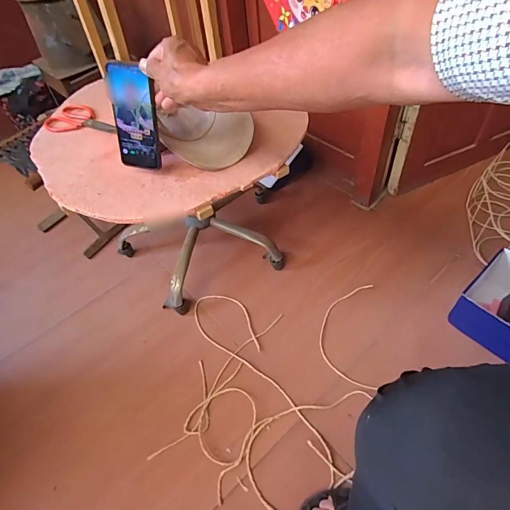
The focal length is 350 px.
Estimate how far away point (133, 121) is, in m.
0.549
